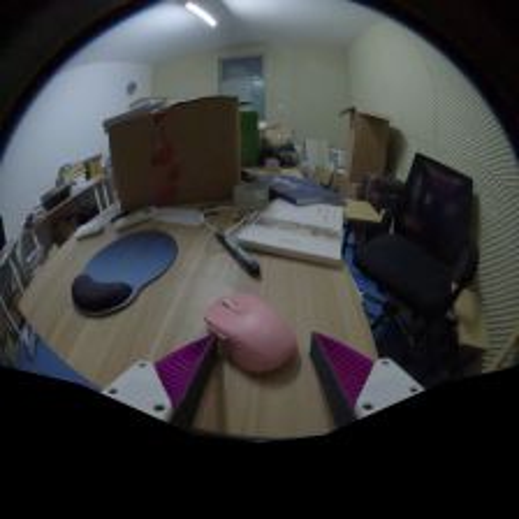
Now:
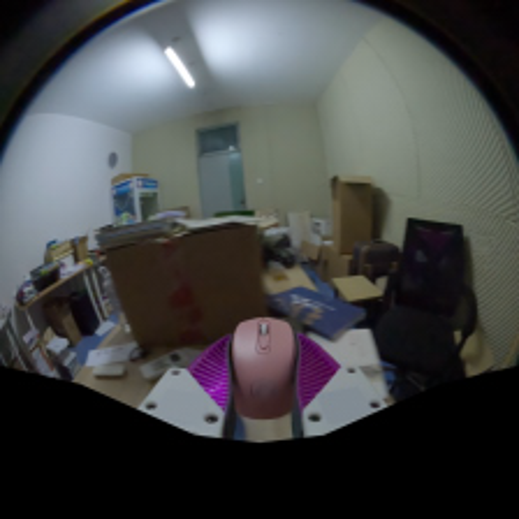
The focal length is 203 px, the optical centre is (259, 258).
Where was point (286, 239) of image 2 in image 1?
[290, 145]
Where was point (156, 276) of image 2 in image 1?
[145, 140]
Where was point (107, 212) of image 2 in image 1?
hidden
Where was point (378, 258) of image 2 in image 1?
[386, 190]
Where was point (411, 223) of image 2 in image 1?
[418, 158]
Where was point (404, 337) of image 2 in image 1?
[395, 260]
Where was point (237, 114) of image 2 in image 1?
[263, 47]
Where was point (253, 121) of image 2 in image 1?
[279, 55]
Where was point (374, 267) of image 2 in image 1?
[380, 197]
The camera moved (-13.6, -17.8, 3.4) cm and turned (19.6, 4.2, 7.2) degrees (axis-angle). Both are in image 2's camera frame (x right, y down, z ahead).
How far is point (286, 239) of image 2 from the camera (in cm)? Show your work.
Same point in image 1: (290, 145)
Lens distortion: too large to triangulate
Depth by eye ≈ 129.3 cm
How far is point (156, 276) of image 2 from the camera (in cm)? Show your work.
Same point in image 1: (145, 140)
Lens distortion: too large to triangulate
Depth by eye ≈ 46.0 cm
